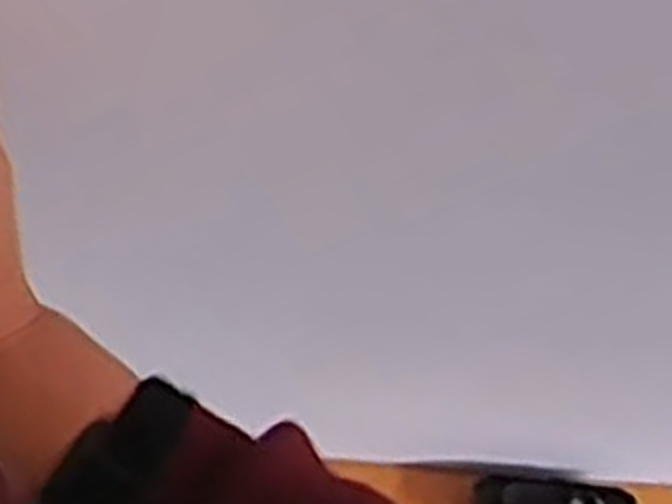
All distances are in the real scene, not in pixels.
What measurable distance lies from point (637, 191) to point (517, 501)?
320mm

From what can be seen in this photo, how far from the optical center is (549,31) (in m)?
0.716

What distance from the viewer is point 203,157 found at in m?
0.860

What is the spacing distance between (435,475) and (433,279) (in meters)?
0.197

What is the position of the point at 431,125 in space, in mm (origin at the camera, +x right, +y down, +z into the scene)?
(52, -70, 798)

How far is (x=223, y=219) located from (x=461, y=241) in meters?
0.147

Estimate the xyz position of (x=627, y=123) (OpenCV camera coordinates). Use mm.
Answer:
(147, -65, 747)

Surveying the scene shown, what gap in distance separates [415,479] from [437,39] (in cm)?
39.2

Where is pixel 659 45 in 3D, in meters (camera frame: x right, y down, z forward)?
(0.151, -0.098, 0.698)

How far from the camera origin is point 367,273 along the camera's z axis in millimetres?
895

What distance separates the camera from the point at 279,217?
876mm

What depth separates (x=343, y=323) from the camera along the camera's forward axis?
93.5 centimetres

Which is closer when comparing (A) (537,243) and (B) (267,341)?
(A) (537,243)

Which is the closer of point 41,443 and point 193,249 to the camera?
point 41,443

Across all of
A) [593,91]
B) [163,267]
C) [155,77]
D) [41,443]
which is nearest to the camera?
[41,443]

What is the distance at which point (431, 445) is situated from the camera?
39.93 inches

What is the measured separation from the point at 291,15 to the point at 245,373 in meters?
0.295

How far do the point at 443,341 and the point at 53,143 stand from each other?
0.282m

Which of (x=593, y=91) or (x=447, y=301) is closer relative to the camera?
(x=593, y=91)

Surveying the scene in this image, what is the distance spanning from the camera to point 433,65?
0.762 m

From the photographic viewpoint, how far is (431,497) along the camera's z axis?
3.353 feet

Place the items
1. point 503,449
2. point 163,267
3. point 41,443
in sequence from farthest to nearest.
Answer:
point 503,449 → point 163,267 → point 41,443

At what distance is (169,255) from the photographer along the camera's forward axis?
0.910 metres
